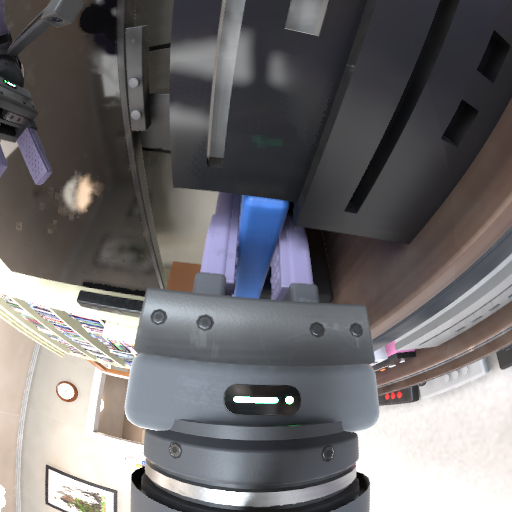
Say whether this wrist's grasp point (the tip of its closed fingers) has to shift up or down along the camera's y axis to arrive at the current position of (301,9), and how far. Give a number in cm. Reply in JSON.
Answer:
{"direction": "up", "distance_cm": 3.0}

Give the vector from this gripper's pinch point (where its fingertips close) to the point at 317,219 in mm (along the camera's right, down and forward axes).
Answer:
(20, 17, -45)

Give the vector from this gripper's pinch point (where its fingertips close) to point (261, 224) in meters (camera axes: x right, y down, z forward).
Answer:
(0.001, 0.018, -0.037)

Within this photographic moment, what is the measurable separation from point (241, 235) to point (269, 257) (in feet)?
0.057

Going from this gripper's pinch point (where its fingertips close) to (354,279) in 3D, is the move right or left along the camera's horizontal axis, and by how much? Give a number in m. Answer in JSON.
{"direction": "right", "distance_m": 0.055}

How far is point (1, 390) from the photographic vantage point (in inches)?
61.06

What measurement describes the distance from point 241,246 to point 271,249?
12 mm

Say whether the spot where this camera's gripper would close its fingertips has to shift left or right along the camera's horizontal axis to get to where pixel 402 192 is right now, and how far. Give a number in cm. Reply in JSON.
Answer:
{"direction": "right", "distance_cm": 4.6}

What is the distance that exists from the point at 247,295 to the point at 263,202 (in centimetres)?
6.4

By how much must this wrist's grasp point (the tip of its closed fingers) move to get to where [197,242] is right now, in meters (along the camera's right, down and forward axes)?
(-0.210, -0.019, 0.767)

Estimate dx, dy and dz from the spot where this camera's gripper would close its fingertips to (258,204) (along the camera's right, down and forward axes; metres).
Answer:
(0.000, 0.012, -0.044)

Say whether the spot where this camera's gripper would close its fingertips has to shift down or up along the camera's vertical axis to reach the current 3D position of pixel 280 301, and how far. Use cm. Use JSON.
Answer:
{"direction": "down", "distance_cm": 4.2}

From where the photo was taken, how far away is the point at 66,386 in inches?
87.87

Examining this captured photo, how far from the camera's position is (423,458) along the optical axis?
16.74 inches

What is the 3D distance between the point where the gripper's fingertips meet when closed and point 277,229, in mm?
40

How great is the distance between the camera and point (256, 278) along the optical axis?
0.394 ft

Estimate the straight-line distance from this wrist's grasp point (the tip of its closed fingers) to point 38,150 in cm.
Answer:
19.2

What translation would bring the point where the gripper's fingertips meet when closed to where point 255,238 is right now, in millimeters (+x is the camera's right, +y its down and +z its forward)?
(-1, 22, -30)

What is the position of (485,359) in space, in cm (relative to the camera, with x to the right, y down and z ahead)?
(48.6, 21.9, 34.9)

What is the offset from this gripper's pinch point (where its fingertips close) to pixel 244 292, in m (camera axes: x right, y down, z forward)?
(-0.006, 0.048, 0.004)
